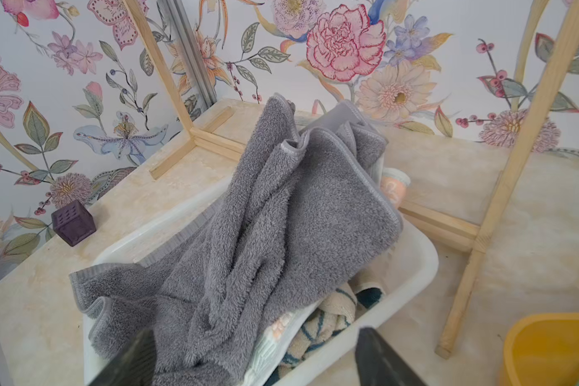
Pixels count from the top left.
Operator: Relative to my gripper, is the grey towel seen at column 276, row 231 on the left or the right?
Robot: Confirmed: right.
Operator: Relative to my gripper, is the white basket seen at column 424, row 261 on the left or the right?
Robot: Confirmed: right.
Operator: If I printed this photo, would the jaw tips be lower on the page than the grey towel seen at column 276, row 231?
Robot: Yes.
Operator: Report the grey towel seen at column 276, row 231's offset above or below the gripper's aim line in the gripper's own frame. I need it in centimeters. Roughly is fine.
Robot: It's 7 cm down in the gripper's frame.
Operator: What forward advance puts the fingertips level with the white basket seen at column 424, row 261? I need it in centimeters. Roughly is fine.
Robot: 15 cm or so.
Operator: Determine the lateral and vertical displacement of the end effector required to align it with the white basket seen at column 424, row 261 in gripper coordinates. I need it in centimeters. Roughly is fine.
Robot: Move 16 cm right and 9 cm down.
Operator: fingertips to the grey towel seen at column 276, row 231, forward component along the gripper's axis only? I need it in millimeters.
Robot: Looks like 173 mm.
